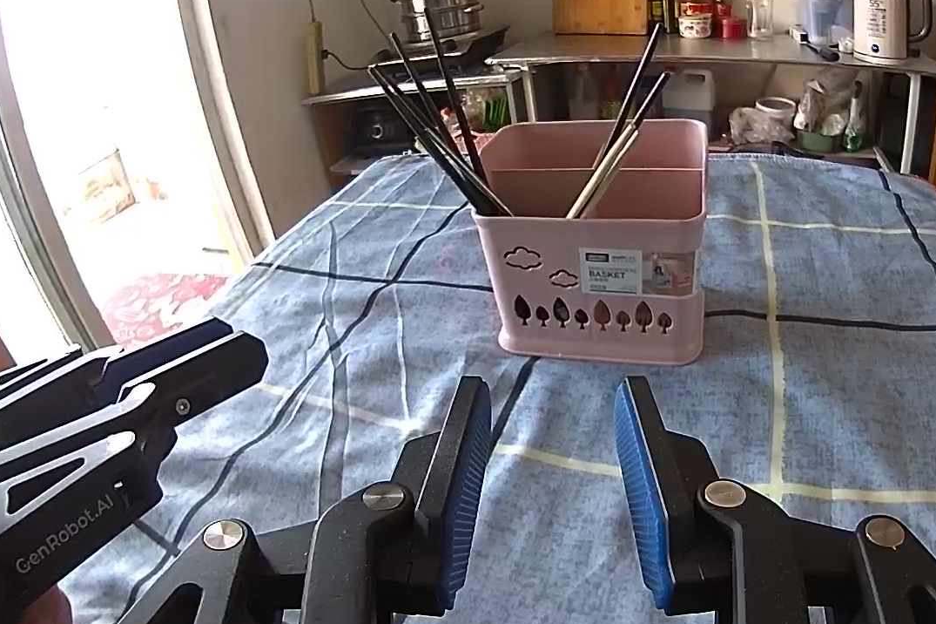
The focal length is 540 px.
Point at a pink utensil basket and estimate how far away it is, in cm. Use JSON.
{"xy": [607, 285], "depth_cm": 34.4}
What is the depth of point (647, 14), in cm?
151.6
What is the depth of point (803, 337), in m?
0.356
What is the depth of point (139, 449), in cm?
9.8
